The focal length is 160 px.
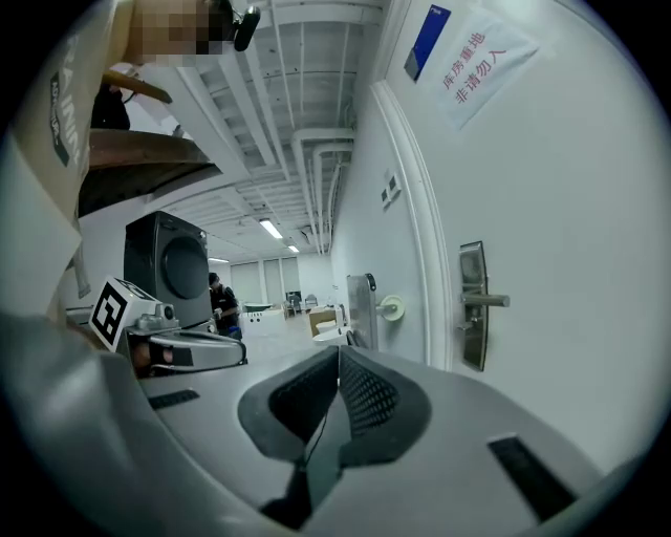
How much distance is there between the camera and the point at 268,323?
373.7cm

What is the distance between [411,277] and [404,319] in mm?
236

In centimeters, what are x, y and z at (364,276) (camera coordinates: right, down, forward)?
(11.7, 3.2, 71.0)

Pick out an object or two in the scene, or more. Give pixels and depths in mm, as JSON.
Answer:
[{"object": "lock plate", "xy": [473, 309], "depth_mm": 325}]

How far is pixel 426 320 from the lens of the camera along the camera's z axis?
513 mm

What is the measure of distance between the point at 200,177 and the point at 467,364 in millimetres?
2549

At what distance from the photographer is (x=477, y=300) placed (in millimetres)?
308

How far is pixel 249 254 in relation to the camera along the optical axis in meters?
3.708

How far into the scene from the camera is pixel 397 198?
664 mm

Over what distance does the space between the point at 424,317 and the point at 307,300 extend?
11.624 ft

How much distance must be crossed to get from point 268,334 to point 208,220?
2.993m

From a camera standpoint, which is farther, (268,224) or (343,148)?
(268,224)

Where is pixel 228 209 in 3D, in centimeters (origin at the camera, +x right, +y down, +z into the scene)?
(-192.0, -104.7, 233.7)

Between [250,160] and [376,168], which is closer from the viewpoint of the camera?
[376,168]

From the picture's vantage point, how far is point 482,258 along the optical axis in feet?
0.967

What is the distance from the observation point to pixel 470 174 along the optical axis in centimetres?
28.5

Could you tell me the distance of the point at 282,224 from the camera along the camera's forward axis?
309.3cm
